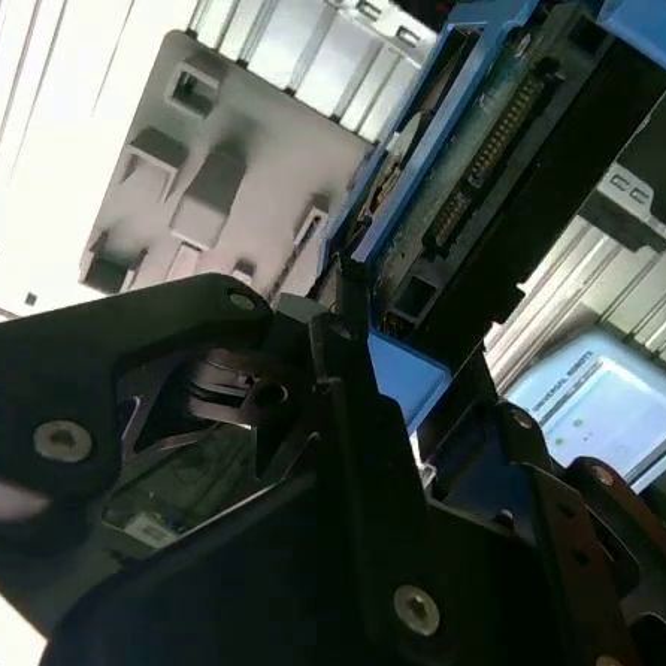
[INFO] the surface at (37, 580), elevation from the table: 0.452 m
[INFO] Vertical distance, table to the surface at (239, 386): 0.404 m
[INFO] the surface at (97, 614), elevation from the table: 0.458 m
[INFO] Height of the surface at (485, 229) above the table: 0.376 m
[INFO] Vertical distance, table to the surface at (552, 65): 0.370 m
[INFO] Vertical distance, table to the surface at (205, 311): 0.403 m
